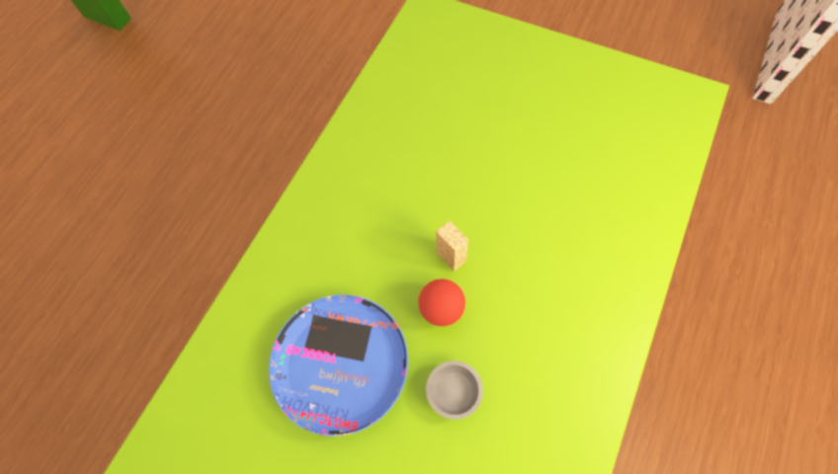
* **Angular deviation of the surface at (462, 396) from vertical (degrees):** 90
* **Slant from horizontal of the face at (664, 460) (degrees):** 0
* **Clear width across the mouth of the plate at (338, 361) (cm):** 15.9
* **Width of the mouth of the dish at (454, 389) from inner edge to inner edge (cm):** 5.5
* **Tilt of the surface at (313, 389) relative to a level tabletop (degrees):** 0
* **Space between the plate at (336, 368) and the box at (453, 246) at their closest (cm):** 9.9
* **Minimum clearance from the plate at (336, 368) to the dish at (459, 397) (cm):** 2.4
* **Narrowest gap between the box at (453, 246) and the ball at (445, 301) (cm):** 2.3
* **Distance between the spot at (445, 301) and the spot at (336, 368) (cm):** 15.4
